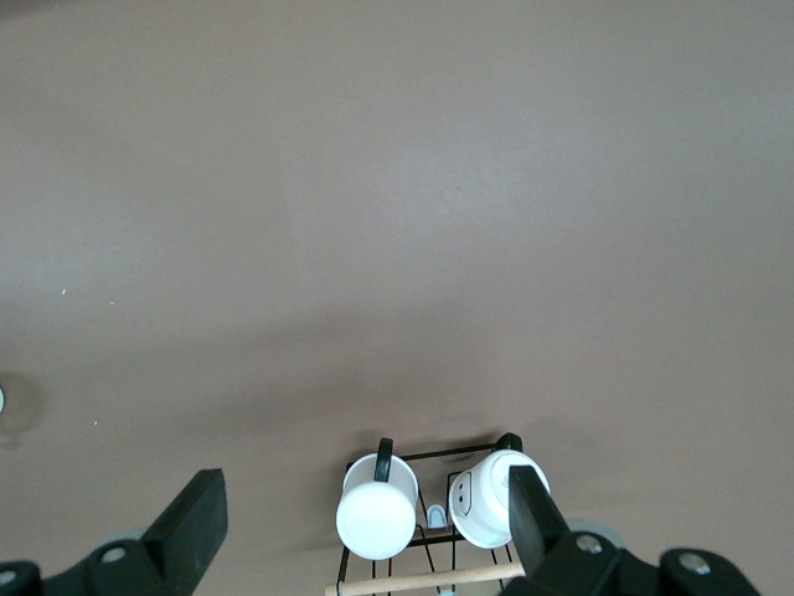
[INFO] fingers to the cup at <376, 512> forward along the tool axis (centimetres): 33.4
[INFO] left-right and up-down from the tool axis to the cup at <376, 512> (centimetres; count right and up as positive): (-1.2, -21.1)
